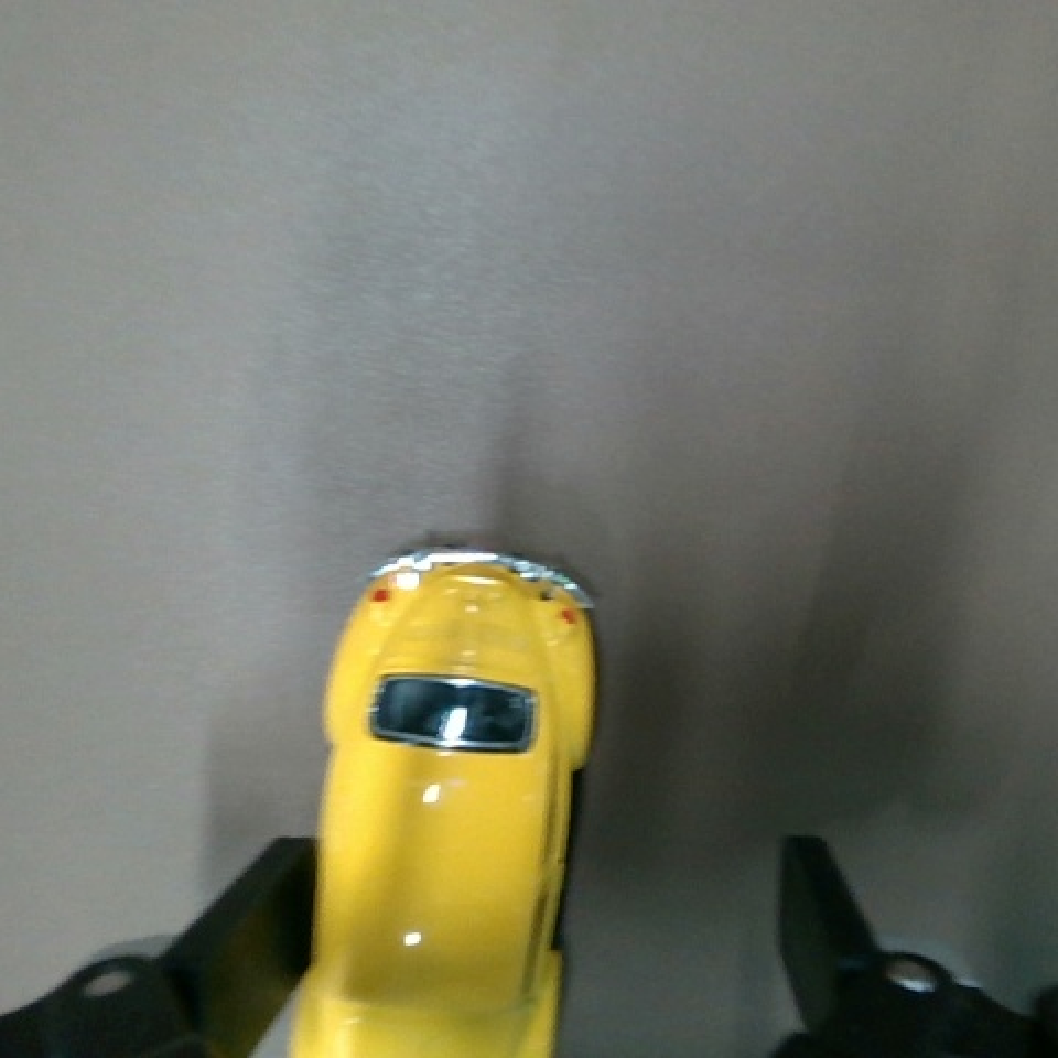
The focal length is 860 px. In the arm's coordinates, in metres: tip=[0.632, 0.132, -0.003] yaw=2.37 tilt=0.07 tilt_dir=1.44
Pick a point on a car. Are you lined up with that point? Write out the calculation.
Car: at (457, 818)
Going straight down, the gripper lands at: (552, 861)
Offset right in the picture ≈ -0.014 m
Offset up in the picture ≈ 0.024 m
Picture right, in the arm's axes = (cos(yaw), sin(yaw)) = (cos(2.37), sin(2.37)) = (-0.717, 0.697)
Picture up, in the arm's axes = (-sin(yaw), cos(yaw)) = (-0.697, -0.717)
Move = offset right * picture right + offset up * picture up = -0.014 * (-0.717, 0.697) + 0.024 * (-0.697, -0.717) = (-0.007, -0.027) m
New position = tip + move = (0.632, 0.132) + (-0.007, -0.027) = (0.625, 0.105) m
Distance to move = sqrt((-0.007)^2 + (-0.027)^2) = 0.028 m
Lined up (within 0.02 m)? 0.028 >= 0.02, so no
